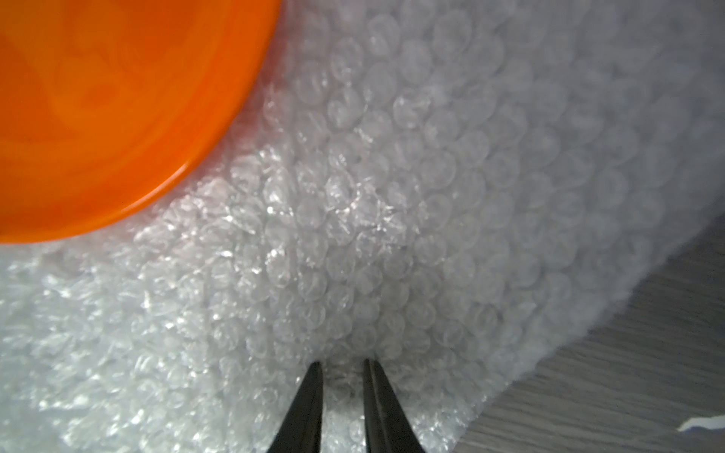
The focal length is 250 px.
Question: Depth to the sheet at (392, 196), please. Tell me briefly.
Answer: Somewhere near 3.2 in.

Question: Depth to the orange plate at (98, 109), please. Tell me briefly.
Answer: Somewhere near 2.8 in.

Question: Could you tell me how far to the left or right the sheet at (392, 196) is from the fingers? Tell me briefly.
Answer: 0.4 in right to line up with the sheet at (392, 196).

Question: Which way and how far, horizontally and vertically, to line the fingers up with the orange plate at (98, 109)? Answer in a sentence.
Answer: Translate 2.9 in left and 3.3 in up.

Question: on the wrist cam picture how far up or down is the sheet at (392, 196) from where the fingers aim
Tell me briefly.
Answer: 2.3 in up.

